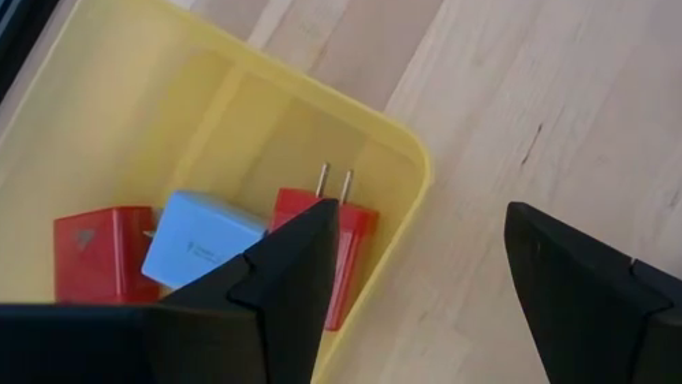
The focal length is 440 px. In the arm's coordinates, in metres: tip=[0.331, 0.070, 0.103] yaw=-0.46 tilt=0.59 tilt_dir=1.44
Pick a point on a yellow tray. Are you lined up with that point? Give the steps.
Yellow tray: pixel (161, 111)
Where the gripper would land: (450, 226)
Error right in the picture ≈ -0.168 m
Error up in the picture ≈ 0.069 m
Picture right, in the arm's axes = (cos(yaw), sin(yaw)) = (cos(-0.46), sin(-0.46)) = (0.896, -0.444)
Picture up, in the arm's axes = (-sin(yaw), cos(yaw)) = (0.444, 0.896)
Move = error right * picture right + error up * picture up = -0.168 * (0.896, -0.444) + 0.069 * (0.444, 0.896) = (-0.120, 0.136) m
Target = tip + move = (0.331, 0.070) + (-0.120, 0.136) = (0.211, 0.206) m
Distance to move = sqrt((-0.120)^2 + 0.136^2) = 0.181 m
Lined up (within 0.02 m)? 0.181 >= 0.02, so no
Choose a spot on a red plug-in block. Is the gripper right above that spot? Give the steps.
Red plug-in block: pixel (100, 238)
Where the gripper would land: (450, 226)
Error right in the picture ≈ -0.177 m
Error up in the picture ≈ -0.006 m
Picture right, in the arm's axes = (cos(yaw), sin(yaw)) = (cos(-0.46), sin(-0.46)) = (0.896, -0.444)
Picture up, in the arm's axes = (-sin(yaw), cos(yaw)) = (0.444, 0.896)
Move = error right * picture right + error up * picture up = -0.177 * (0.896, -0.444) + (-0.006) * (0.444, 0.896) = (-0.161, 0.073) m
Target = tip + move = (0.331, 0.070) + (-0.161, 0.073) = (0.170, 0.143) m
Distance to move = sqrt((-0.161)^2 + 0.073^2) = 0.177 m
Lined up (within 0.02 m)? 0.177 >= 0.02, so no
